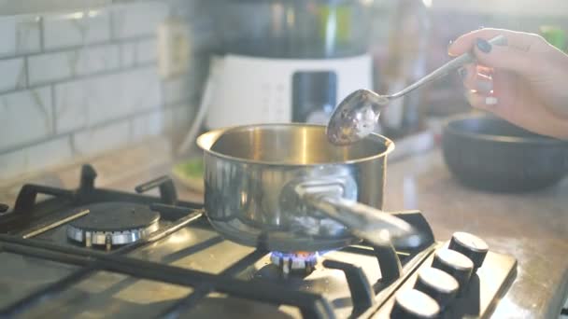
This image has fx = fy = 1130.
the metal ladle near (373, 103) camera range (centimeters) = 102.7
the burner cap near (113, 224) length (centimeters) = 8.6
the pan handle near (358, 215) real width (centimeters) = 2.3
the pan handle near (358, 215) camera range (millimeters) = 863
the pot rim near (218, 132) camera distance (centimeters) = 103.2
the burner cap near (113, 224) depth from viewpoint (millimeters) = 1047
